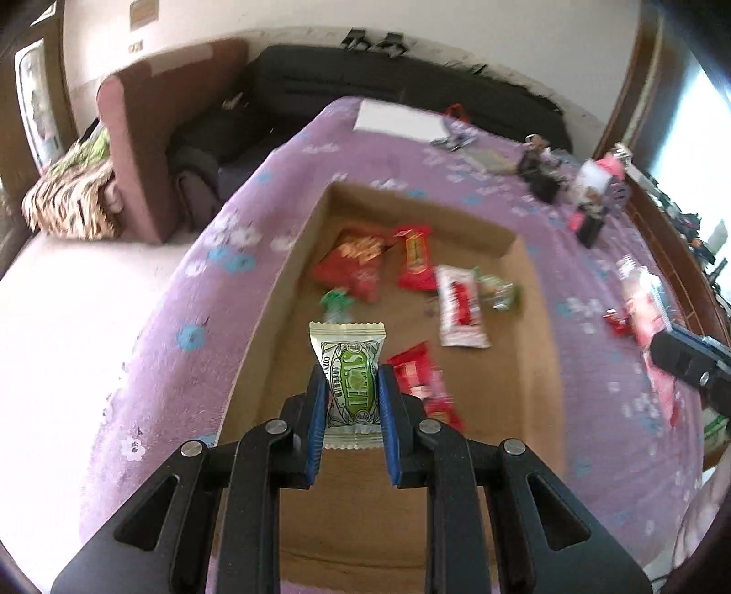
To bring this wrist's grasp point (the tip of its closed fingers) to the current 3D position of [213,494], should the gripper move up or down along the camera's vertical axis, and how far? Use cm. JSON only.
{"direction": "down", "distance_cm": 2.0}

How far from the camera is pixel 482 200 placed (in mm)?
343

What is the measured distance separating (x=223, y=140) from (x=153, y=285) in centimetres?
69.6

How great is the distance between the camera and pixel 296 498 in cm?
12.9

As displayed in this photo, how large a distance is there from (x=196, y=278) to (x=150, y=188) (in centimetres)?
113.3

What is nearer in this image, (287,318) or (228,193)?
(287,318)

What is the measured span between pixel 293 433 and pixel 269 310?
0.336ft

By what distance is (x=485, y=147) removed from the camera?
47.3 cm

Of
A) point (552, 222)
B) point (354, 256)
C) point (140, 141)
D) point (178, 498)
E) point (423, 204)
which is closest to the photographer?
point (178, 498)

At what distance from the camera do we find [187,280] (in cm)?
20.1

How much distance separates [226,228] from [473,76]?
151.9cm

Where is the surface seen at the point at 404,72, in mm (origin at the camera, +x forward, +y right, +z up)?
(1038, 254, 1116)

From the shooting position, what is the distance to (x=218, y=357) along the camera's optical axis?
0.554 feet

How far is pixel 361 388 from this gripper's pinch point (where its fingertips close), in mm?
23

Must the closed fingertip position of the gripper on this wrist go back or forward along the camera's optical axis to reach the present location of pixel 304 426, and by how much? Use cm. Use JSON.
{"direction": "back", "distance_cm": 5.0}

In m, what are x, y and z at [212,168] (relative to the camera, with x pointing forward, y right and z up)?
(0.965, -0.575, 0.540)

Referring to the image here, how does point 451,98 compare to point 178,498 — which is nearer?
point 178,498

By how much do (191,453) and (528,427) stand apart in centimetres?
21.1

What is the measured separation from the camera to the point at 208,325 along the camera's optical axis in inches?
7.09

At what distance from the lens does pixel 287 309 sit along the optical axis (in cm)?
19.3

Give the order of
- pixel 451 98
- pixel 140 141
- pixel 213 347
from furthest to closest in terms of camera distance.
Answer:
pixel 451 98 → pixel 140 141 → pixel 213 347

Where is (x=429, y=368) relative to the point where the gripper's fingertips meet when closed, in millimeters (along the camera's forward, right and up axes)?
(39, 49, -8)

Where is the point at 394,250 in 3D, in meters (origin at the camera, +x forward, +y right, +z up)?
(0.250, 0.038, 0.044)

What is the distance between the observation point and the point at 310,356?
184 mm

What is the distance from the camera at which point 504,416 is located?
0.567 ft

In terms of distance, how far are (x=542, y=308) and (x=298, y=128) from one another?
142.9 centimetres

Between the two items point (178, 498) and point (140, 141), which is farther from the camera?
point (140, 141)
